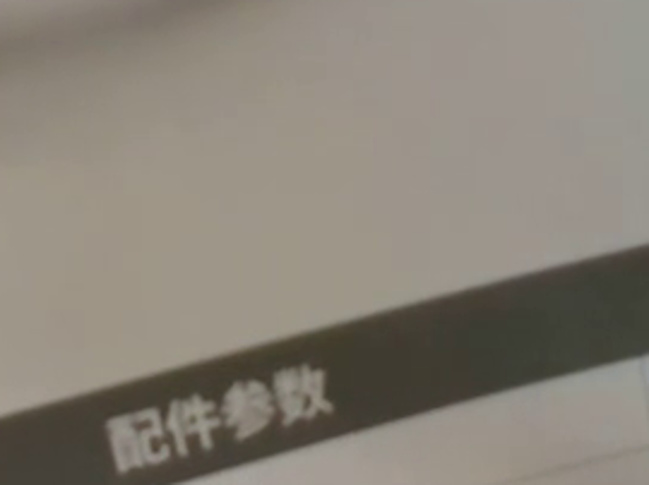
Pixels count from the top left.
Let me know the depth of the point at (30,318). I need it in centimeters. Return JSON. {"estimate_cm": 11.0}
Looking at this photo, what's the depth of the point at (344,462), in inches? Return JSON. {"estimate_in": 4.5}
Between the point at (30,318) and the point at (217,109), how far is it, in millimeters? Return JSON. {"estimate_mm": 22}
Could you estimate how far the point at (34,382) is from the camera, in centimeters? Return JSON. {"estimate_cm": 11.0}
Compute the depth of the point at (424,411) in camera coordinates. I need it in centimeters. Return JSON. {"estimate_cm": 11.6}
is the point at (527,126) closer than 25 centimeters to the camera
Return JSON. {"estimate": true}
